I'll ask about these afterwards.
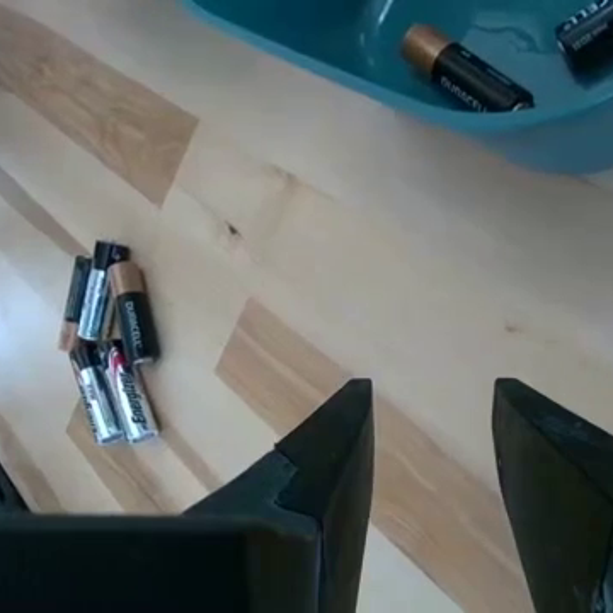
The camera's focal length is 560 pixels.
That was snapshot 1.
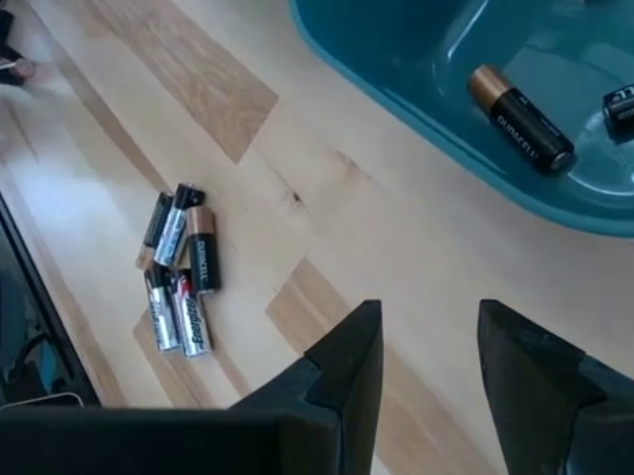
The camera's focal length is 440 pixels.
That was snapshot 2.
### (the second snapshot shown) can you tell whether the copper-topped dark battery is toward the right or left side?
Right

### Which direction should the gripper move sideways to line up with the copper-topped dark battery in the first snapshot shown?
Right

